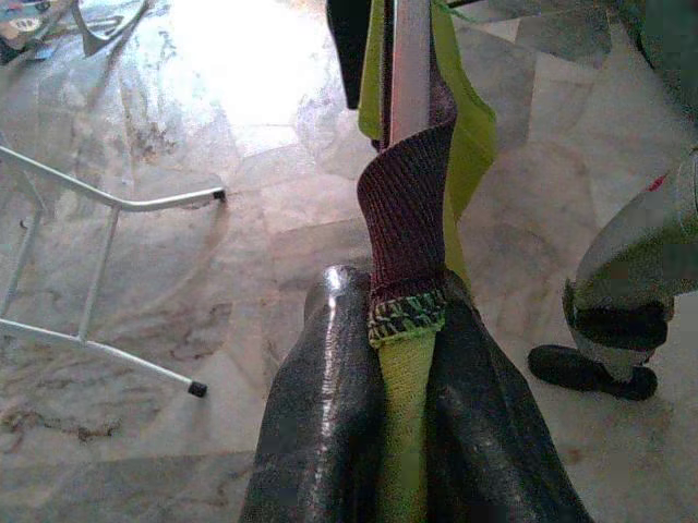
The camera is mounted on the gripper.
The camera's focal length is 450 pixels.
The spot at pixel (176, 309) and the spot at pixel (683, 272): distance in mm? Tell me briefly.
=> I'd say 897 millimeters.
Which is at a greater distance from the camera, the spot at pixel (438, 428) or the spot at pixel (192, 404)? Tell me briefly.
=> the spot at pixel (192, 404)
Say whether the spot at pixel (683, 272) sits closer to the lens than the spot at pixel (142, 120) does.
=> Yes
does the spot at pixel (225, 260) sit further than 430 millimeters away from the lens
=> Yes
